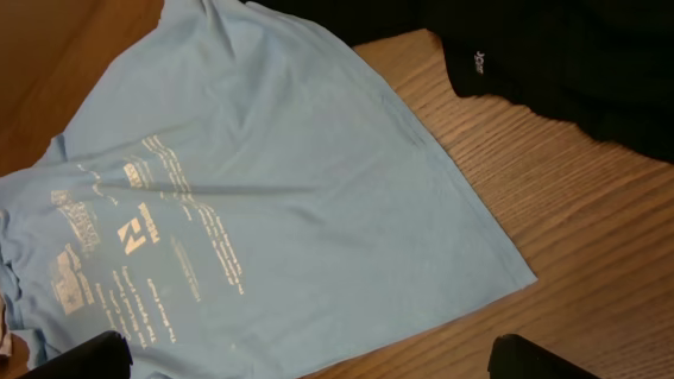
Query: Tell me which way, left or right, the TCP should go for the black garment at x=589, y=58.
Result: right
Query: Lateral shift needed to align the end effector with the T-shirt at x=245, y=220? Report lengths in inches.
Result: left: 2.8 inches
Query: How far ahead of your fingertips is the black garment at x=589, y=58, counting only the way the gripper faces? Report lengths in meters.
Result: 0.212 meters
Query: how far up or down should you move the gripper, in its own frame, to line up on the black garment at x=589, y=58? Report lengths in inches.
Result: up: 2.3 inches
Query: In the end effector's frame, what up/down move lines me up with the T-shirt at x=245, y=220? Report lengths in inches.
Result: down: 4.5 inches
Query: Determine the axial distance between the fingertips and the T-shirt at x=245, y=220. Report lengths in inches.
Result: 12.2 inches
